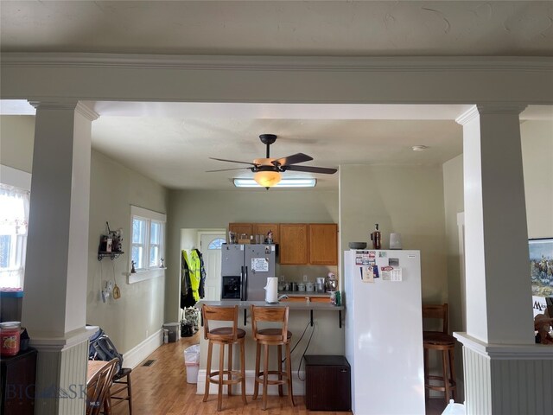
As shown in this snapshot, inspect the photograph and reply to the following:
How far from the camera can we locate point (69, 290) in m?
1.89

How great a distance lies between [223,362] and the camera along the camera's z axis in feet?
12.5

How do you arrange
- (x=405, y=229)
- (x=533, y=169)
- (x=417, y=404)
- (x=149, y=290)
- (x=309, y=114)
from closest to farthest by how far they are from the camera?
(x=309, y=114)
(x=533, y=169)
(x=417, y=404)
(x=405, y=229)
(x=149, y=290)

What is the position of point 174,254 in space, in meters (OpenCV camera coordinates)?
(-1.83, 0.85, 6.67)

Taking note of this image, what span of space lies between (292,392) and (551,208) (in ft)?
9.83

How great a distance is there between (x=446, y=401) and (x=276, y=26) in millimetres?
3948

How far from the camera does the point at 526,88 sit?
1992mm

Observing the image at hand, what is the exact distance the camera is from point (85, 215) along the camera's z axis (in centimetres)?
207

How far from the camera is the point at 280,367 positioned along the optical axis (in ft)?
13.0

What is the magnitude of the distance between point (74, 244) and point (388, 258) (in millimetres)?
2793

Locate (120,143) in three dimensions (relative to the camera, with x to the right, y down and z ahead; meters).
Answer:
(-1.58, -0.65, 3.74)

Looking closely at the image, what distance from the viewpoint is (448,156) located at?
4070 millimetres

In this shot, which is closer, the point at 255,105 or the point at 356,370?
the point at 255,105

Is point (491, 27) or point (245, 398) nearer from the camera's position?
point (491, 27)

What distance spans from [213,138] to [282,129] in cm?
73

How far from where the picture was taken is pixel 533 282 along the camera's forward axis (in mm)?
2658

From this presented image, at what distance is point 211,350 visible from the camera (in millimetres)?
3764

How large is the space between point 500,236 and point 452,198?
2490mm

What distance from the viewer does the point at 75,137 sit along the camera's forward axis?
1.99 meters

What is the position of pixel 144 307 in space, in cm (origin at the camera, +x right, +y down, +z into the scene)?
(-196, 149, 551)

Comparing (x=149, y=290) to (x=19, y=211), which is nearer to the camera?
(x=19, y=211)

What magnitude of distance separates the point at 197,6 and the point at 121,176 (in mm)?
3594

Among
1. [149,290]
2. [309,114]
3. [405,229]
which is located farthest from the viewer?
[149,290]
